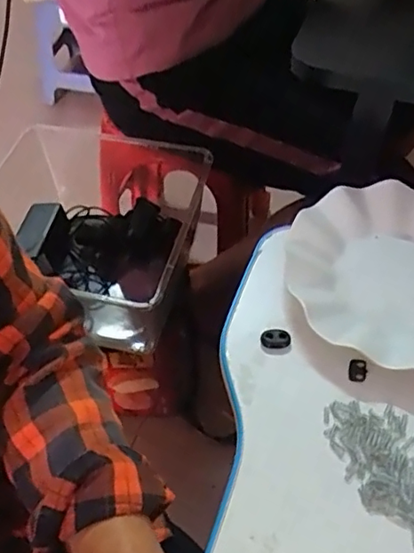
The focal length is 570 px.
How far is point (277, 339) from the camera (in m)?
0.42
